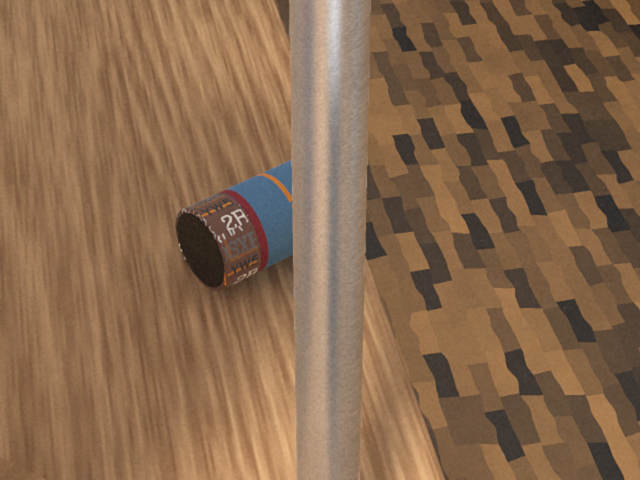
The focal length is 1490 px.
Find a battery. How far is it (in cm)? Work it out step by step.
Pixel: (239, 229)
Edge pixels: (228, 188), (264, 268)
Span in the image = sqrt((264 - 228)^2 + (268 - 188)^2) = 88 px
Actual span ≈ 2.5 cm
Distance from the camera = focal length * actual span / span in the image = 1490 * 2.5 / 88 = 42.3 cm
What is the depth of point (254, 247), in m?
0.42
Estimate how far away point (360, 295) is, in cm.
26.9
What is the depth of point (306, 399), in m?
0.28
